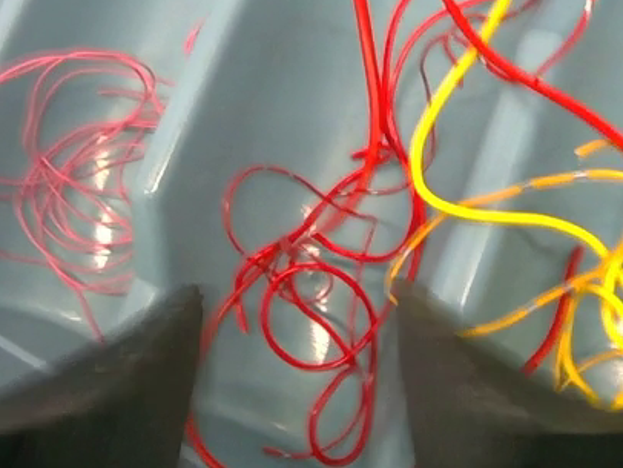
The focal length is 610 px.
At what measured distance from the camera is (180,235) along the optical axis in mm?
239

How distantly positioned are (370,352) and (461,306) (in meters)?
0.074

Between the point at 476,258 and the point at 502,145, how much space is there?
0.036 meters

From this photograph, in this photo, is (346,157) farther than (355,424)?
Yes

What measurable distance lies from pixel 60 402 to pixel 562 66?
16.8 centimetres

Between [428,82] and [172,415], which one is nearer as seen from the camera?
[172,415]

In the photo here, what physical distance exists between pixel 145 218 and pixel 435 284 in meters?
0.114

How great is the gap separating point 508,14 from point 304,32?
0.291 feet

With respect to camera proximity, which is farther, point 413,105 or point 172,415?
point 413,105

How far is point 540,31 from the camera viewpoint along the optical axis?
0.614ft

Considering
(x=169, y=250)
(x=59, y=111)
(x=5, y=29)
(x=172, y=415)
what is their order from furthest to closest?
(x=59, y=111), (x=5, y=29), (x=169, y=250), (x=172, y=415)

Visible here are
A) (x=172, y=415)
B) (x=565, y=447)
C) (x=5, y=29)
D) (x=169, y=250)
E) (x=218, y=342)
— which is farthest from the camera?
(x=5, y=29)

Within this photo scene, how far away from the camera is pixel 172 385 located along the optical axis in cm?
10.7

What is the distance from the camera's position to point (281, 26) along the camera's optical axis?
25.1 cm

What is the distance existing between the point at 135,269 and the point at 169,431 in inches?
5.88

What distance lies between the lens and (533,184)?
7.25 inches

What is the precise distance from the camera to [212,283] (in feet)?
0.842

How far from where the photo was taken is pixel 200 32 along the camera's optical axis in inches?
9.27

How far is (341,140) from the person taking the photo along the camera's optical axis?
0.914 ft

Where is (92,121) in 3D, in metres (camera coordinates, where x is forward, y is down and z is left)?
(0.318, -0.059, 0.115)

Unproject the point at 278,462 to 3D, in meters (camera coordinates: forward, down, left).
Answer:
(0.236, 0.088, 0.013)

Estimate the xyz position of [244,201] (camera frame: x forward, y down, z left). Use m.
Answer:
(0.259, -0.014, 0.028)

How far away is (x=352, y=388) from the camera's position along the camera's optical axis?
0.244 m
